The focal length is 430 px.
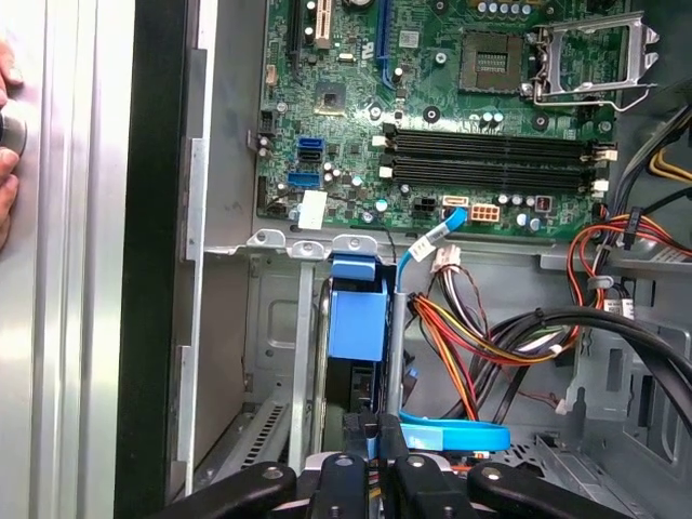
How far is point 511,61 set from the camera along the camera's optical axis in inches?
11.53

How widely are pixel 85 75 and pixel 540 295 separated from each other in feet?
1.253

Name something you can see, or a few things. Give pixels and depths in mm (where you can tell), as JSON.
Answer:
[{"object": "flat blue cable", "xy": [454, 435]}, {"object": "disk", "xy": [357, 323], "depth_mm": 166}]

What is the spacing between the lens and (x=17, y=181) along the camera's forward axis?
0.331m

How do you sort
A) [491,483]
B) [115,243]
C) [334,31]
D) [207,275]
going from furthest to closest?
[115,243]
[334,31]
[207,275]
[491,483]

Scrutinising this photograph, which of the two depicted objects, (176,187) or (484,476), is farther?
(176,187)

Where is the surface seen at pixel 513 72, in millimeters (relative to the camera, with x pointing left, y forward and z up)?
(-115, 293, 133)

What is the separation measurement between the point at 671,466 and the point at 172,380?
0.816 feet

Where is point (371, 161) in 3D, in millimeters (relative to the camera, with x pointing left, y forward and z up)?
(-18, 302, 73)

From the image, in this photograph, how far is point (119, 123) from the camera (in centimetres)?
32.6

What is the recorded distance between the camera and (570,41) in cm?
29.1

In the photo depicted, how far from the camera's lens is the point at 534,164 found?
29.3cm

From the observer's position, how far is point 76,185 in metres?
0.330

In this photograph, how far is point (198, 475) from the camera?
0.686 feet

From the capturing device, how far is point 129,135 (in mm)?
150

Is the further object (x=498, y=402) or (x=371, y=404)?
(x=498, y=402)

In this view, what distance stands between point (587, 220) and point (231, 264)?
24.6cm

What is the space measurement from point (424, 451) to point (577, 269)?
0.195 meters
